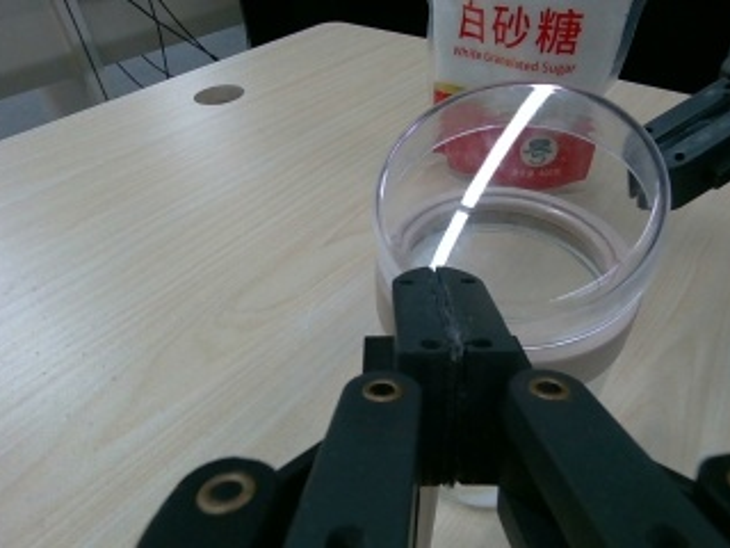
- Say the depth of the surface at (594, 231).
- The depth is 15.3 cm.
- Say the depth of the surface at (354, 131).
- The depth is 43.0 cm.
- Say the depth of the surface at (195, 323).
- The depth is 26.8 cm.
